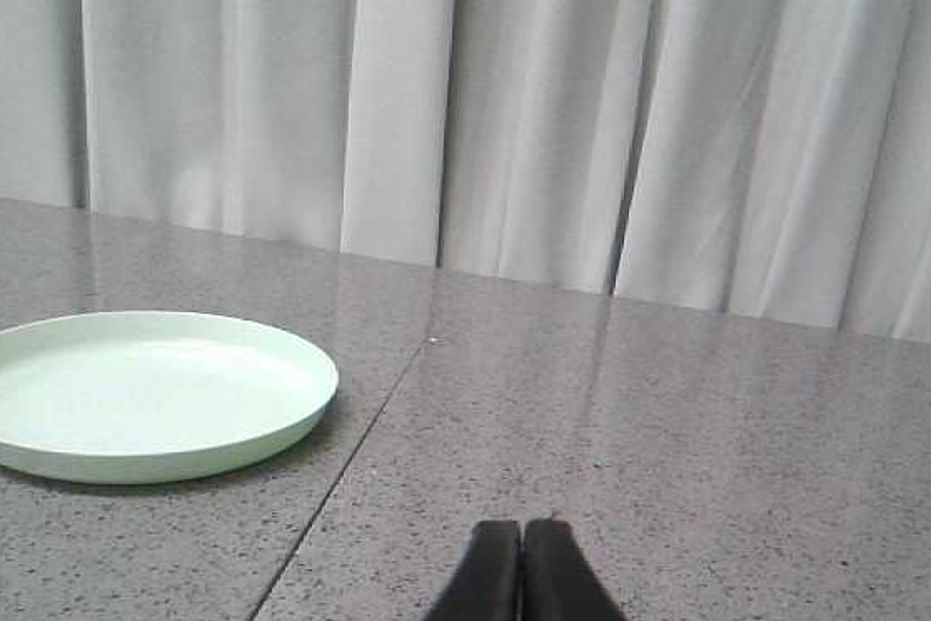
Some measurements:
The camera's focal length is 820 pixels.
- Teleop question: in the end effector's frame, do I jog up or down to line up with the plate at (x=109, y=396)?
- down
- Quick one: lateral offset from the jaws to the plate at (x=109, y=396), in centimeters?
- 21.4 centimeters left
